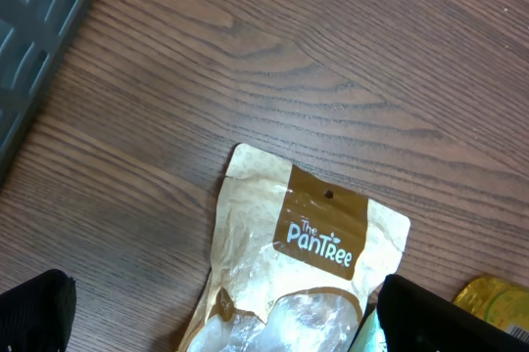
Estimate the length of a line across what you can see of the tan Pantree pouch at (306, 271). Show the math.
Real size ≈ 12.3 cm
Edge pixels: (212, 247), (372, 289)
Size in pixels = √((372 - 212)² + (289 - 247)²) = 165 px
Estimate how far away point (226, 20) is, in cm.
22.8
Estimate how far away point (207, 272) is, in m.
0.24
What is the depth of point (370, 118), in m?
0.24
